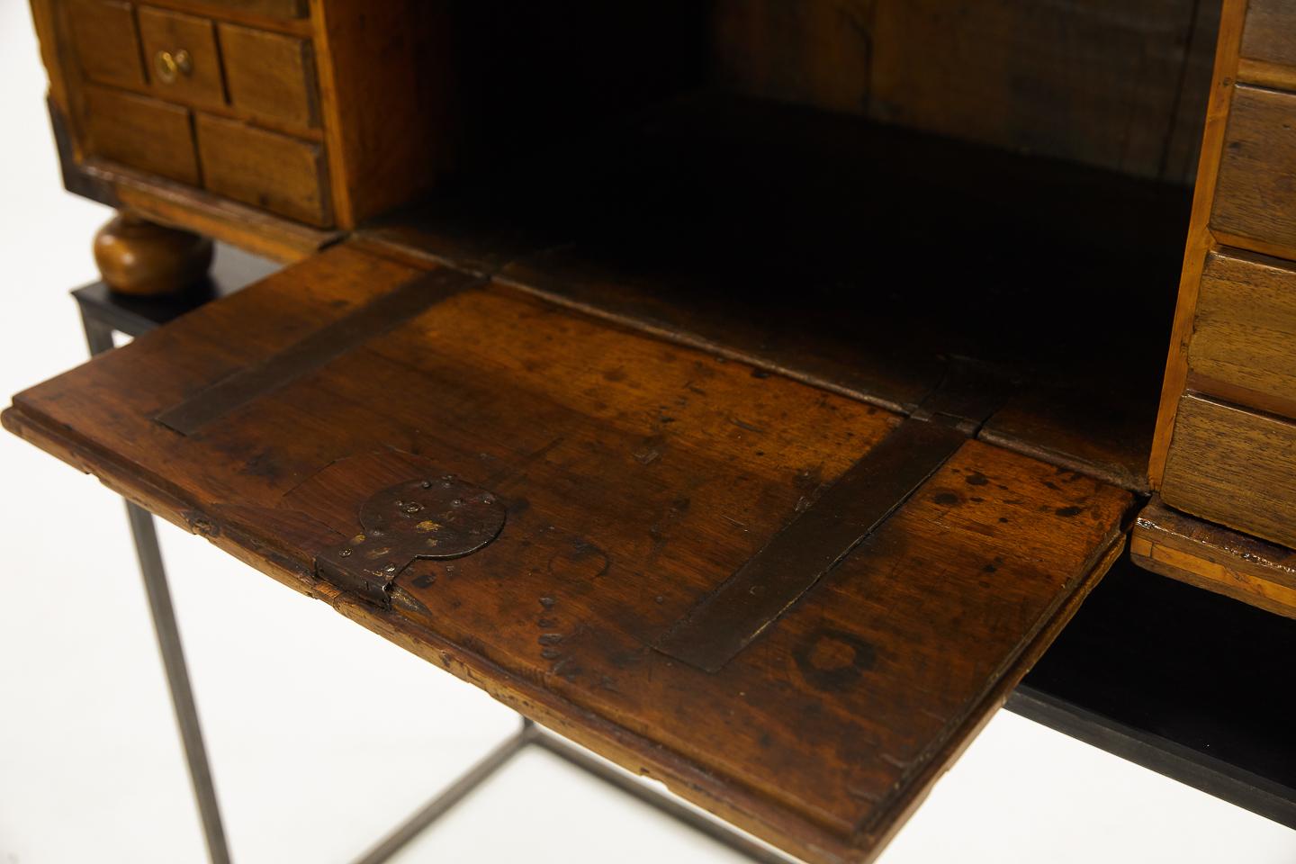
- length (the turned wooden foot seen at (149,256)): 0.068 metres
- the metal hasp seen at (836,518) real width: 0.026 metres
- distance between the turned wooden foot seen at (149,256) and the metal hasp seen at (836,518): 0.533 metres
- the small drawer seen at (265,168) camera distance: 1.171 metres
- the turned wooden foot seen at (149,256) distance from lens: 1.277 metres
